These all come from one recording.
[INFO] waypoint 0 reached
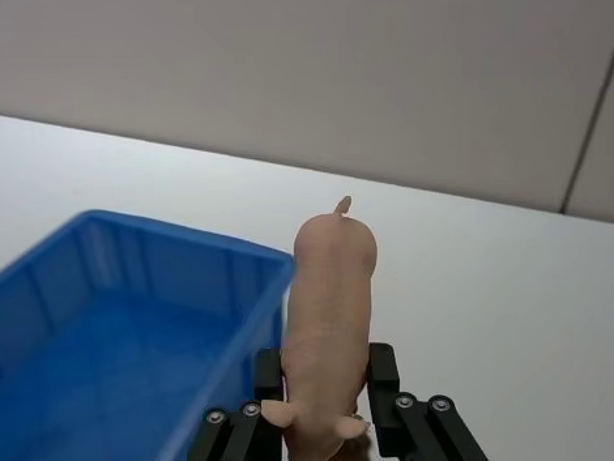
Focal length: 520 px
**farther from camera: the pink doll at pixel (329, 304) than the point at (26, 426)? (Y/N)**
N

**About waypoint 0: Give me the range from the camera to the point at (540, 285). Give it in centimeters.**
44.6 centimetres

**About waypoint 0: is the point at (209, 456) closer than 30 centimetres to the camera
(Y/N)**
Y

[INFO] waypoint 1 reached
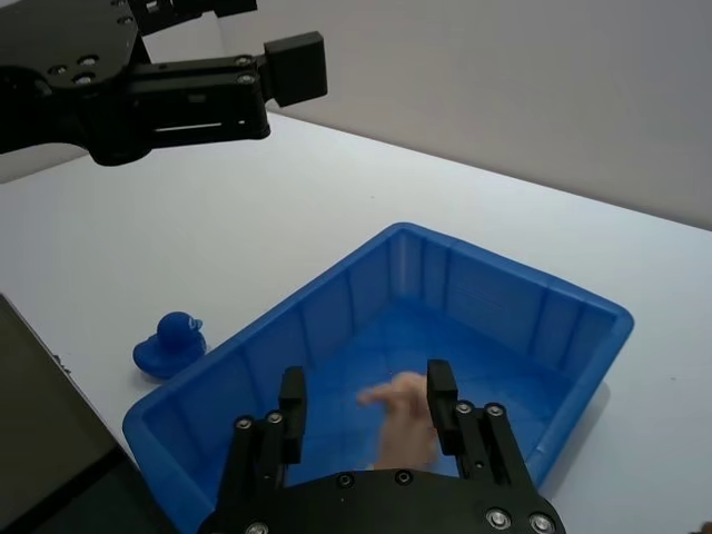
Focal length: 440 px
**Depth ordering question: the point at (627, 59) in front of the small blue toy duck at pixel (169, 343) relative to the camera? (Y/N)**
N

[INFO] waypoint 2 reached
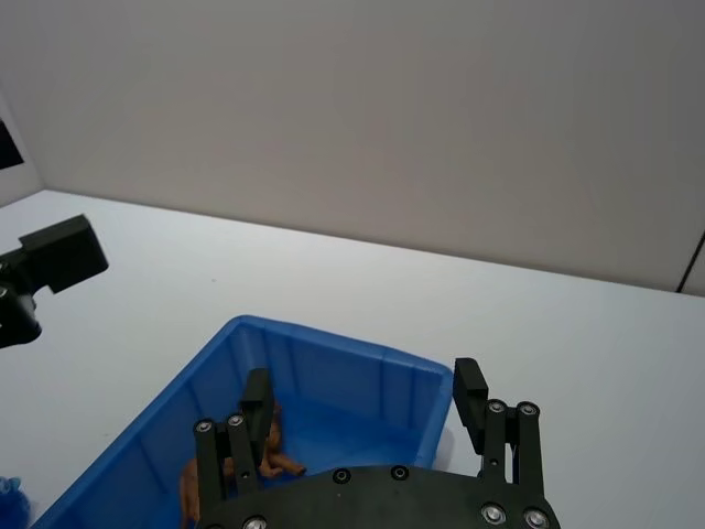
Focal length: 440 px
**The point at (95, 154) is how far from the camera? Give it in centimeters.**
68.1 centimetres

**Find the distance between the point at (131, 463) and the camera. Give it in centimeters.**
26.0 centimetres

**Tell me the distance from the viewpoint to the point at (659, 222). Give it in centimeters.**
43.8 centimetres

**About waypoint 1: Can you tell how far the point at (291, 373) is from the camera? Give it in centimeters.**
16.3 centimetres

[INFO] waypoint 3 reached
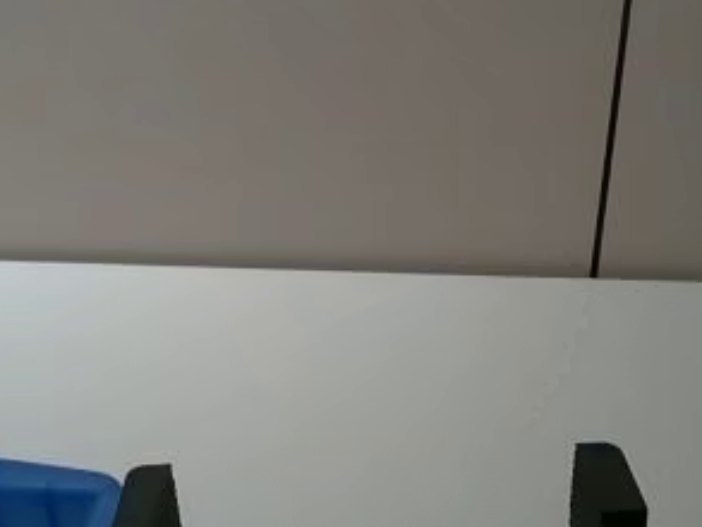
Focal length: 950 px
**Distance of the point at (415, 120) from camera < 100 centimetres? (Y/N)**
Y

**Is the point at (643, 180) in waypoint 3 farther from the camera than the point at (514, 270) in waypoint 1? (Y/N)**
Y

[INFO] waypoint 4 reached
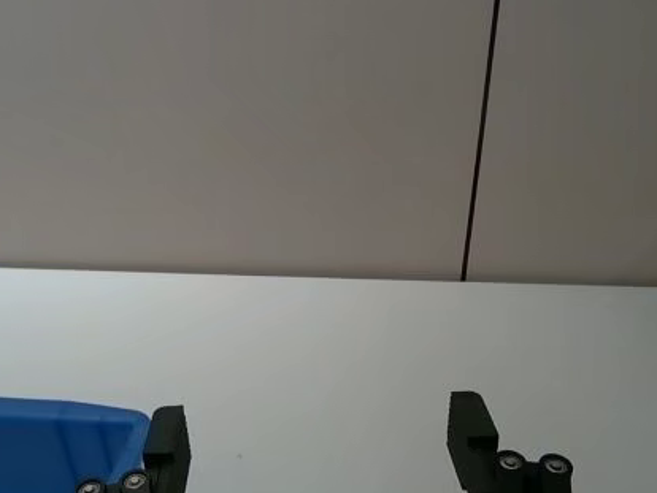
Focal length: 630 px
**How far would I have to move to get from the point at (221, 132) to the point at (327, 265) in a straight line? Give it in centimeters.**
15.7 centimetres

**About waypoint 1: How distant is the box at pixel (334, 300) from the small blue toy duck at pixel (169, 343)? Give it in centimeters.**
12.8 centimetres

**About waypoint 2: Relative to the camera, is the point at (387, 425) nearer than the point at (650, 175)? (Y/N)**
Y

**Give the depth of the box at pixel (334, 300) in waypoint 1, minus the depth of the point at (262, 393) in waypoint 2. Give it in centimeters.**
15.6 centimetres

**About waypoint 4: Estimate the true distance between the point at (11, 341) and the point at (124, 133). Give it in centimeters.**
19.6 centimetres

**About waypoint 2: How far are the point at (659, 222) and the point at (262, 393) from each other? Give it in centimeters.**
45.4 centimetres

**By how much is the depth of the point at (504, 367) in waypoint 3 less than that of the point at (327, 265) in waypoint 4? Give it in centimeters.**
8.2 centimetres

